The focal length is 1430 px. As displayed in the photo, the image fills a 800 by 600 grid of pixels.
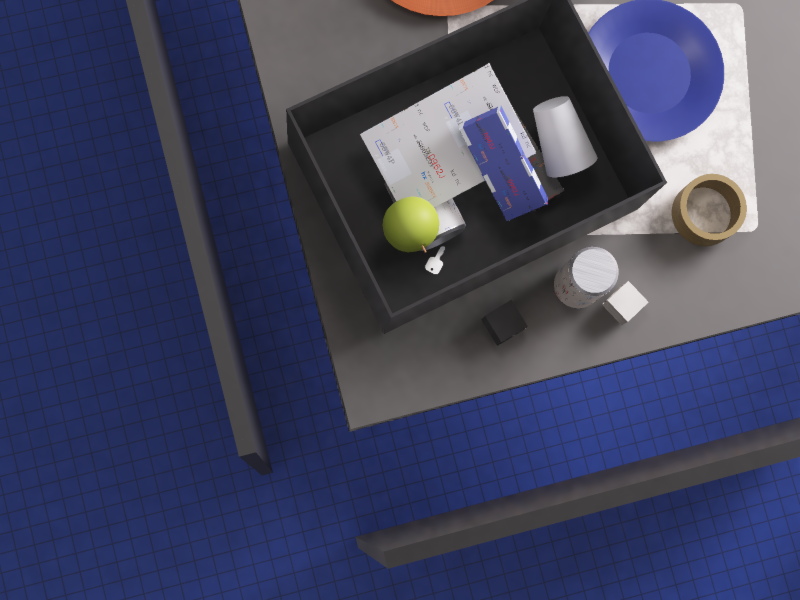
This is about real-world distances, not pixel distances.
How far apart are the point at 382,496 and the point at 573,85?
878 millimetres

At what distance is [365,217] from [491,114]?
0.825 ft

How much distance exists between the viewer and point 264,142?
2614mm

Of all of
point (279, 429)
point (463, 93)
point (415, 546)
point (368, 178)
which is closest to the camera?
point (415, 546)

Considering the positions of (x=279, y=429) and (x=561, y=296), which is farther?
(x=279, y=429)

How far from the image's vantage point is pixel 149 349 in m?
2.545

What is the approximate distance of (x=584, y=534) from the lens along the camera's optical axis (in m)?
2.549

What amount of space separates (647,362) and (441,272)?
75.1 cm

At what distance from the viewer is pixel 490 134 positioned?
6.079ft

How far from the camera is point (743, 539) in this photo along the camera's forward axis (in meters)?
2.566

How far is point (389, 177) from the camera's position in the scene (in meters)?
1.900

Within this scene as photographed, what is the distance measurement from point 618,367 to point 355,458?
505 mm

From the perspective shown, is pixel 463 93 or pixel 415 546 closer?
pixel 415 546

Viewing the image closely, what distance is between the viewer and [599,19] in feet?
6.665

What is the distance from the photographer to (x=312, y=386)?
100.58 inches

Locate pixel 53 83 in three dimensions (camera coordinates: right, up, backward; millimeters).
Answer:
(-631, 394, -2604)

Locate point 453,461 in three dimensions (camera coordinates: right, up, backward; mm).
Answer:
(95, -288, -2552)

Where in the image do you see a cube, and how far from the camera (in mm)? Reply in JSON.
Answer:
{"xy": [625, 303], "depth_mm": 1954}
